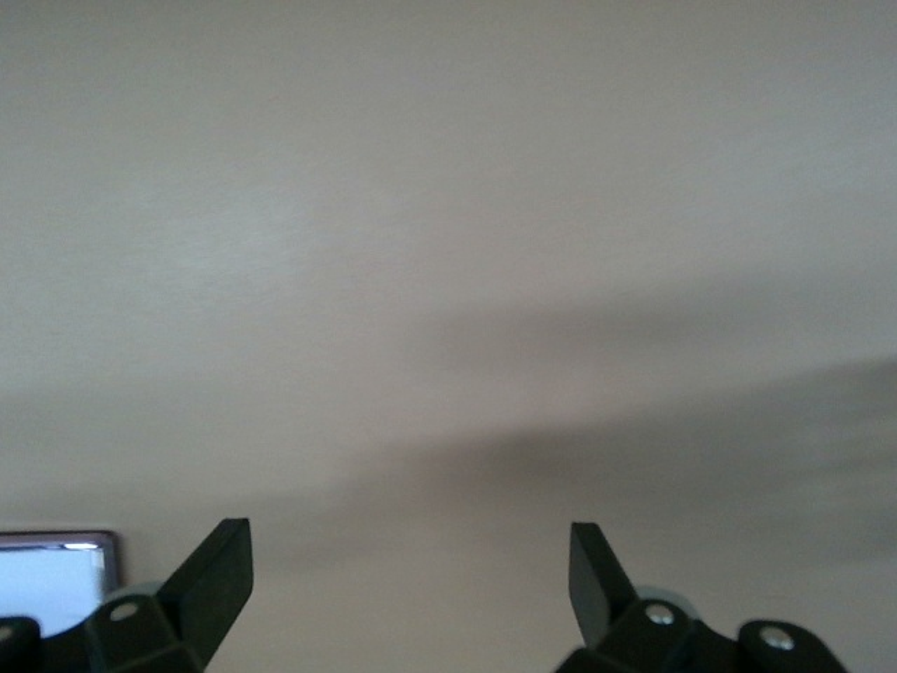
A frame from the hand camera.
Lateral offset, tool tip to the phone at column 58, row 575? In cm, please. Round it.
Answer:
20 centimeters to the left.
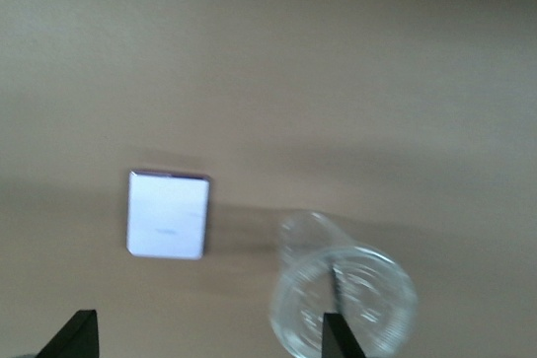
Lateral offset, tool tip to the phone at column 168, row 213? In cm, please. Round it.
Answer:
6 centimeters to the left.
